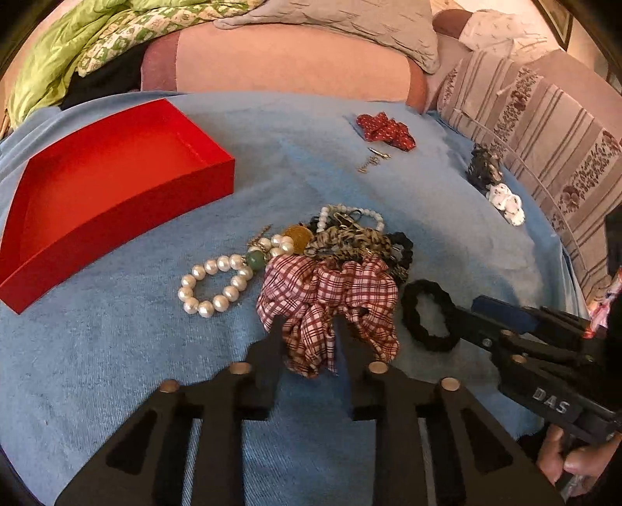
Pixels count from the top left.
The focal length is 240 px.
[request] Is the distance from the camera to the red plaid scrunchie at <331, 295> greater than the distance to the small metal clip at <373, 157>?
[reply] Nope.
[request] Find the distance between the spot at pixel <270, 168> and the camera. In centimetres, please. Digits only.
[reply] 22.9
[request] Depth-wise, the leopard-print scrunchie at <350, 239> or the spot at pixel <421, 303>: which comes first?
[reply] leopard-print scrunchie at <350, 239>
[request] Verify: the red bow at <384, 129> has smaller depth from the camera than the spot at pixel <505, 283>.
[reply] Nope.
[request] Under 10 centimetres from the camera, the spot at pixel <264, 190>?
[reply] Nope.
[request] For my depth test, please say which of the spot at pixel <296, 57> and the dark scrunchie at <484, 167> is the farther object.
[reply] spot at pixel <296, 57>
